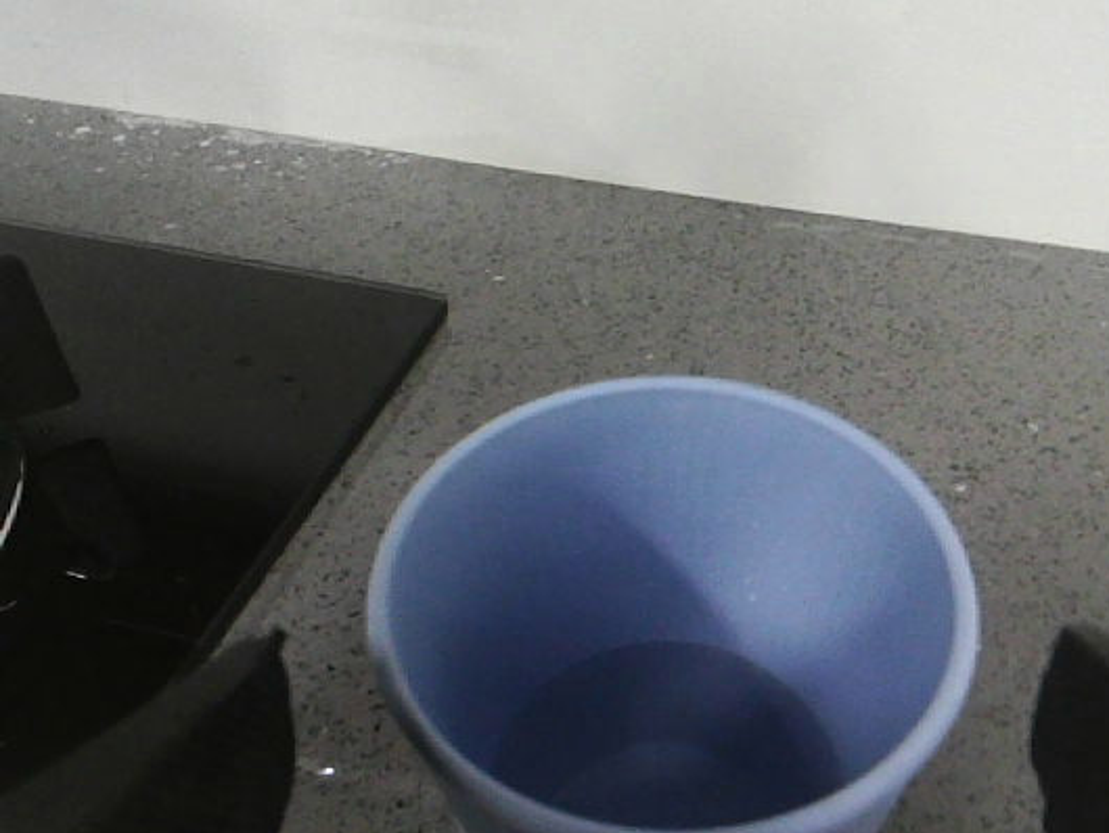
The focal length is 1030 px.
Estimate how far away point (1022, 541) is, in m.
0.303
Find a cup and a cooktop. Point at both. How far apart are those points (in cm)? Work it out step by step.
Cup: at (672, 612), depth ~ 20.7 cm
Cooktop: at (216, 388), depth ~ 32.4 cm
Difference in the image plane ~ 15.0 cm
Depth difference = 32.4 - 20.7 = 11.7 cm
Straight-line distance = sqrt(difference in the image plane**2 + depth difference**2) = sqrt(15.0**2 + 11.7**2) = 19.0 cm
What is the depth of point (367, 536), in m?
0.290
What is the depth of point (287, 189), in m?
0.416
